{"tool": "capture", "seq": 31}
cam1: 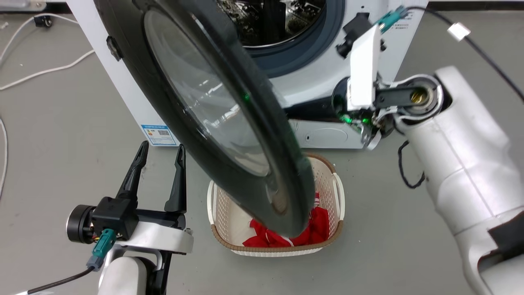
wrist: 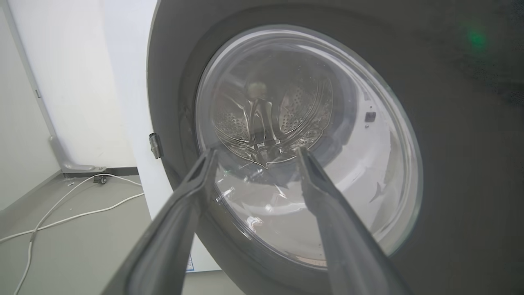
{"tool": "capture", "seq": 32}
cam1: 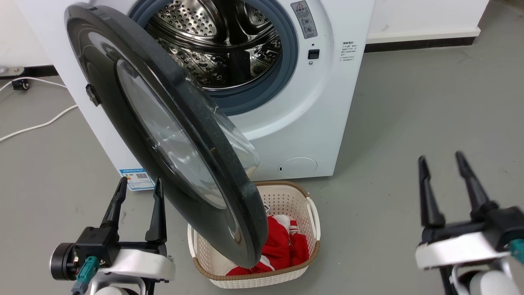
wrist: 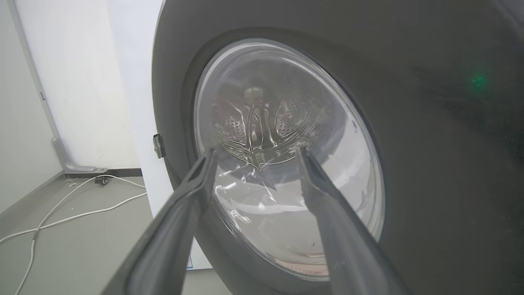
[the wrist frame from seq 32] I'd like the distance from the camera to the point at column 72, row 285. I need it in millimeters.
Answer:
574 millimeters.
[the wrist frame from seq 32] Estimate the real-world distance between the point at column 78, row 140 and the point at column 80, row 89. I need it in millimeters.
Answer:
263 millimeters.
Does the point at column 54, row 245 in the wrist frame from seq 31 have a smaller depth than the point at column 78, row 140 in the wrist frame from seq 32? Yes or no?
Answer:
Yes.
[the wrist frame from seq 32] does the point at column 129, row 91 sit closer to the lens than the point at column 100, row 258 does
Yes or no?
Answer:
Yes.
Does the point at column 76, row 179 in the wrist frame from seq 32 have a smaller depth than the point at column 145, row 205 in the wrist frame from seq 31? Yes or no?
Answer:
No.
